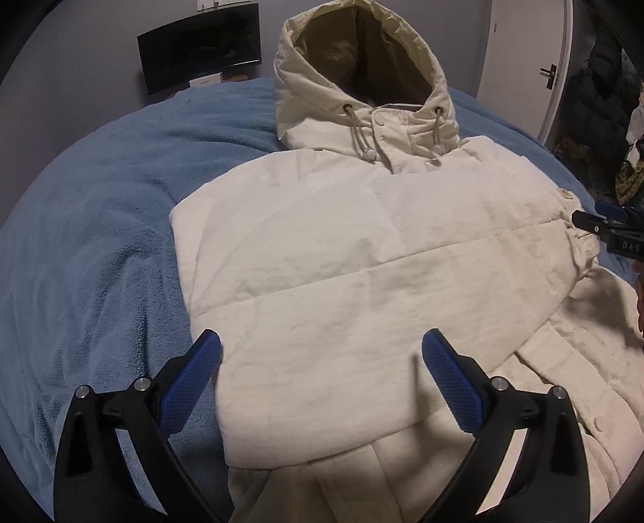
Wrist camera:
What distance is the hood at x=362, y=77 from the camera at? Answer: 34.5 centimeters
Give the 3D distance separating the hood at x=362, y=77 and the cream hooded puffer jacket at x=362, y=258. Answer: 38.9 centimeters
How far is the cream hooded puffer jacket at x=362, y=258 from where the picture was taken? Answer: 14.2 centimeters
Give the depth of the surface at x=358, y=57 relative to the camera. Answer: 30.9 centimeters
what is distance between the surface at x=225, y=221 and the surface at x=255, y=303 Answer: 7.6 centimeters
